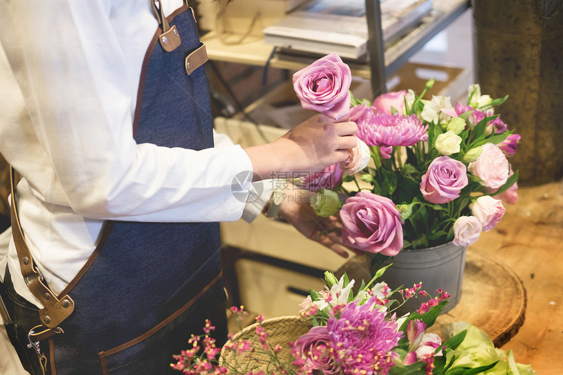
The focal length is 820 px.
[INFO] the pink chrysanthemum @ x=391, y=131 length: 0.098m.
